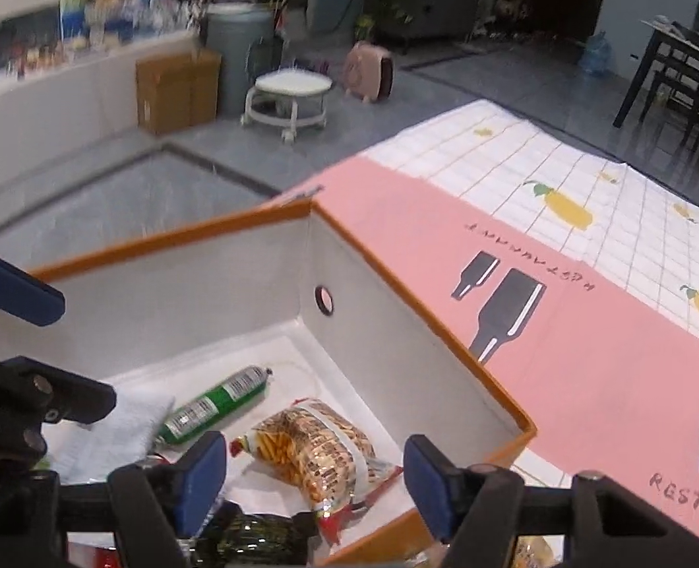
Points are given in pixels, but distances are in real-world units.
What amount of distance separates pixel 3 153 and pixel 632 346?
1574mm

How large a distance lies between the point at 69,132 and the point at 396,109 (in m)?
1.27

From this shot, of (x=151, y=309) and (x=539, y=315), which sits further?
(x=539, y=315)

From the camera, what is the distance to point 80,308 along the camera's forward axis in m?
0.28

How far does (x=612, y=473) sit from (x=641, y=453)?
0.142 ft

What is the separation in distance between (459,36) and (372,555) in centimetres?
383.0

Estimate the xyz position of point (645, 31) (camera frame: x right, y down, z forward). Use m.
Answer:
(2.636, -2.264, 3.380)

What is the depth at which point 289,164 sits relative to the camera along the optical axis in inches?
57.99

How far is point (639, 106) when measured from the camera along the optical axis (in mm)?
3009

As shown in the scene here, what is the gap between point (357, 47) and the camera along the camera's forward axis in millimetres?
1938

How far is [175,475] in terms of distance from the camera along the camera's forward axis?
0.09 metres

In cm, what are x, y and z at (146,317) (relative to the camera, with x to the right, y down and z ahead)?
(-13.6, 2.1, 31.2)

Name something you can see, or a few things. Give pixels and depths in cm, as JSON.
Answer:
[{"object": "sausage", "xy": [219, 397], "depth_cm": 30.6}, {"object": "cracker bag", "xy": [312, 450], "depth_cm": 25.9}]

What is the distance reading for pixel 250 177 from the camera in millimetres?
1381

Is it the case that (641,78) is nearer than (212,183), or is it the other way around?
(212,183)

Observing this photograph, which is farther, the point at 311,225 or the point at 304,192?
the point at 304,192

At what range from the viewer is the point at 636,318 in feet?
1.61

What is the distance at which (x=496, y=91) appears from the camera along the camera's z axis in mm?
2548
